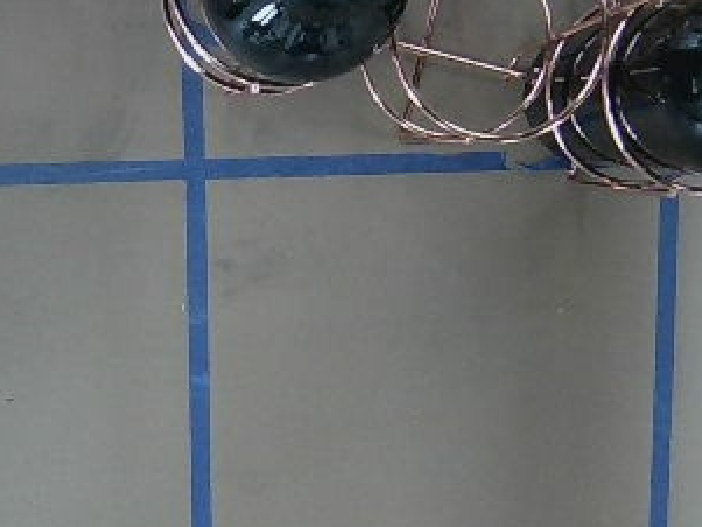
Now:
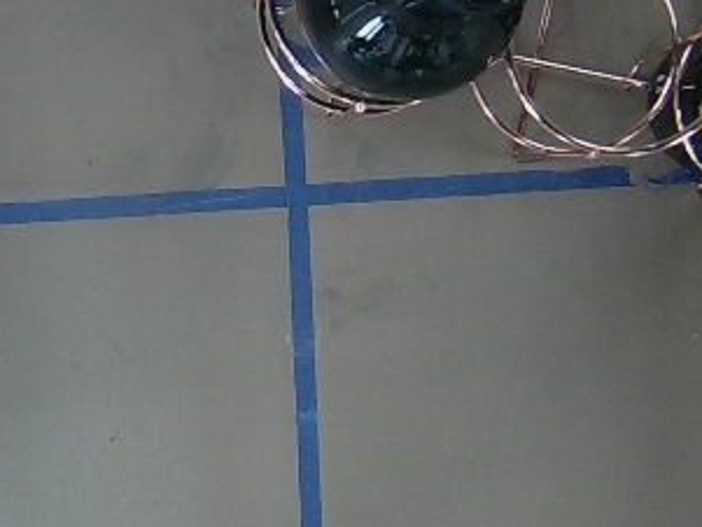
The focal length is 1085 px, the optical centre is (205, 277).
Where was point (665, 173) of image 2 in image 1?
[538, 159]
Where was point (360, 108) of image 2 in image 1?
[255, 88]
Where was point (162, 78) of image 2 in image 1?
[67, 50]
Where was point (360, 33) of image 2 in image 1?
[255, 18]
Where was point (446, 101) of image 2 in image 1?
[337, 84]
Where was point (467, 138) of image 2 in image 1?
[357, 120]
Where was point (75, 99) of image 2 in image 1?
out of view
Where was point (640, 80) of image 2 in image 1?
[517, 71]
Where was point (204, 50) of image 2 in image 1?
[109, 24]
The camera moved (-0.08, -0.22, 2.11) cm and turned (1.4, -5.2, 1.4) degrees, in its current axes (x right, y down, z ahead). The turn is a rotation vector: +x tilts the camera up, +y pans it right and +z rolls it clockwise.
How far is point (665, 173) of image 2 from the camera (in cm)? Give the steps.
Match in image 1: (538, 159)
Lens distortion: small
Corrected for the turn = (538, 159) rotated by (-1.4, 5.2, -1.4) degrees = (645, 173)
Disparity in x = 645 − 665 = -20 px
Pixels from centre = 645 − 205 = 440 px
Depth = (focal length × move right − pixels from centre × move ahead) / disparity = (1085 × (-0.08) − 440 × 2.11) / (-20) = (-86.8 − 928.4) / (-20) = -1015.2 / (-20) = 50.8 cm
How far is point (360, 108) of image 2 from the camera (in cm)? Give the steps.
Match in image 1: (255, 88)
Lens distortion: small
Corrected for the turn = (255, 88) rotated by (-1.4, 5.2, -1.4) degrees = (350, 111)
Disparity in x = 350 − 360 = -10 px
Pixels from centre = 350 − 205 = 145 px
Depth = (focal length × move right − pixels from centre × move ahead) / disparity = (1085 × (-0.08) − 145 × 2.11) / (-10) = (-86.8 − 305.95) / (-10) = -392.75 / (-10) = 39.3 cm
